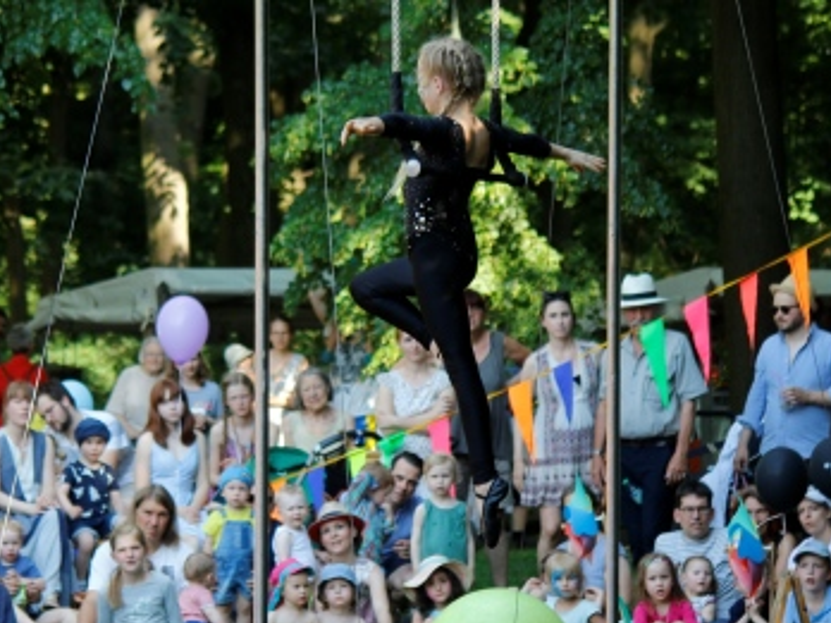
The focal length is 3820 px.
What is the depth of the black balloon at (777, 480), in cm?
1304.6
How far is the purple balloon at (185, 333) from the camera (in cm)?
1981.9
